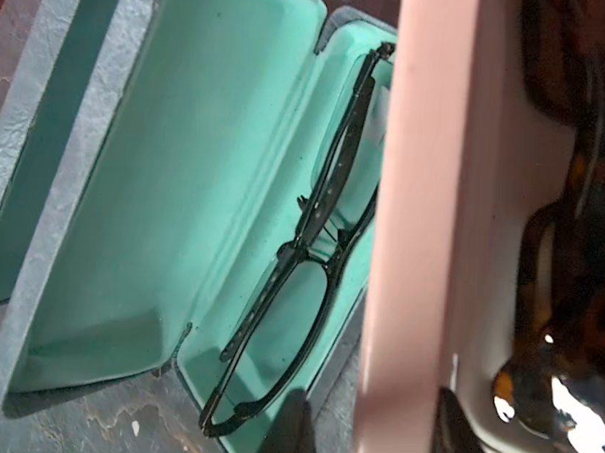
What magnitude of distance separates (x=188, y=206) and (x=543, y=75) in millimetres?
136

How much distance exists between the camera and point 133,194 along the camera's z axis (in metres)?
0.177

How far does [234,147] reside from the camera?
0.194 m

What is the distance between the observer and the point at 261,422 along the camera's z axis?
0.205 m

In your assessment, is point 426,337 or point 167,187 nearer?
point 426,337

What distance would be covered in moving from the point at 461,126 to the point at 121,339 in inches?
6.85

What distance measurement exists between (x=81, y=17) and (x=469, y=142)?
6.23 inches

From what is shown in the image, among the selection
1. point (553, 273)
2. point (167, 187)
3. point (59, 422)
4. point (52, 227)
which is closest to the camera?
point (553, 273)

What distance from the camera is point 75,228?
166 millimetres

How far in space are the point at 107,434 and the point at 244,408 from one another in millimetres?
125

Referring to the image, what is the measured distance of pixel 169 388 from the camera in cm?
26.2

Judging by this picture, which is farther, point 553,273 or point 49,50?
point 49,50

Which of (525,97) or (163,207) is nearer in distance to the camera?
(525,97)

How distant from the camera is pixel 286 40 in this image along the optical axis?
176 mm

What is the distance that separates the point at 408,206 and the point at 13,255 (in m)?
0.196

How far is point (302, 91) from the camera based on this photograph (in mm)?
187

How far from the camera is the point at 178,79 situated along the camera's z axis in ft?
0.533

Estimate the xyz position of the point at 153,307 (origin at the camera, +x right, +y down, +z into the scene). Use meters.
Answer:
(-0.059, 0.028, 0.217)

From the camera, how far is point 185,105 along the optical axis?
17.1 cm

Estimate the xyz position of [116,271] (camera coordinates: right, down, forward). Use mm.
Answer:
(-66, 13, 194)

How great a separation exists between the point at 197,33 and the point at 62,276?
8.5cm

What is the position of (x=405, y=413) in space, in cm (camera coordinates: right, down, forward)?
(1.9, 3.0, 9.0)

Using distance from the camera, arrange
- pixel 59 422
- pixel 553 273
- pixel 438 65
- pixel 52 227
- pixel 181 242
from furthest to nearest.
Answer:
pixel 59 422 → pixel 181 242 → pixel 52 227 → pixel 553 273 → pixel 438 65
